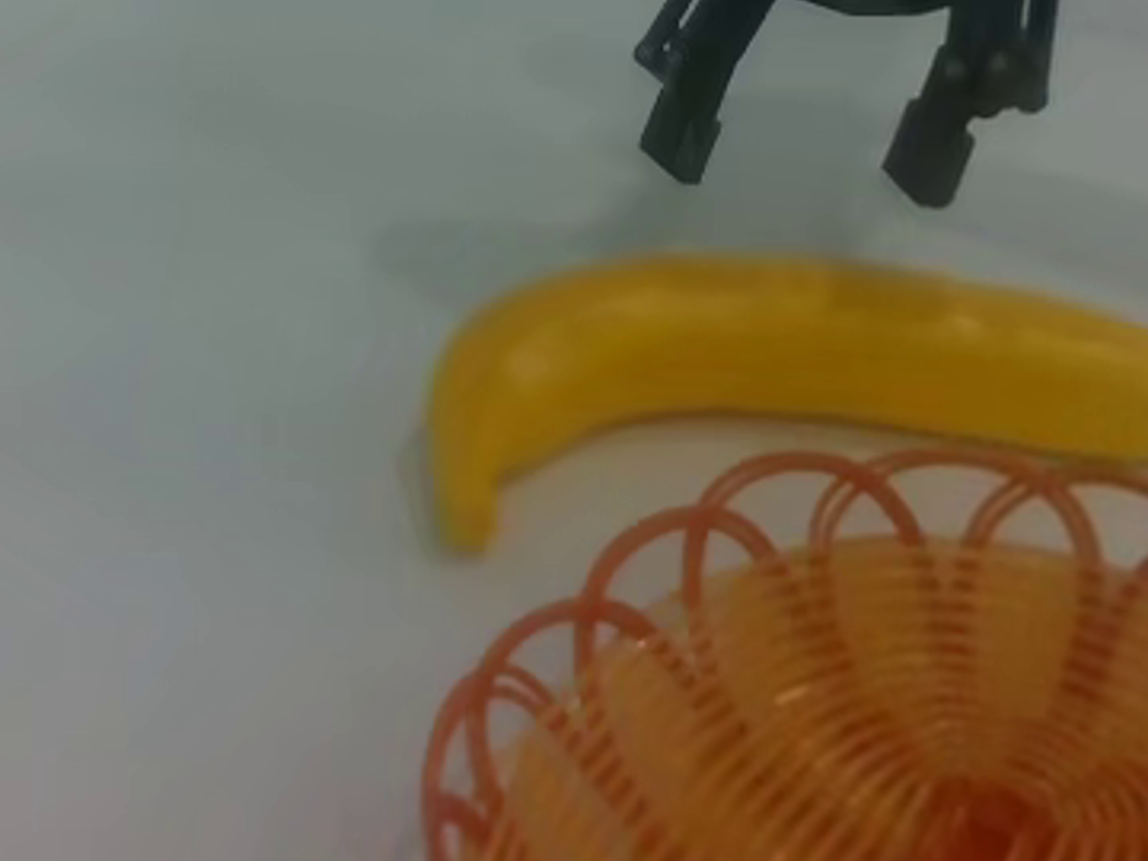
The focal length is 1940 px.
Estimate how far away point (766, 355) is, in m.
0.459
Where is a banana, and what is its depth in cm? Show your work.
Location: (811, 365)
Endpoints: (429, 422), (1147, 329)
Size in pixels = sqrt((1147 - 429)^2 + (422 - 329)^2) = 724 px
Real size ≈ 16.7 cm
Distance = focal length * real size / size in pixels = 1940 * 16.7 / 724 = 44.7 cm
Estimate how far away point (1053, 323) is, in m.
0.449
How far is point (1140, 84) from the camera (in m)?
0.683
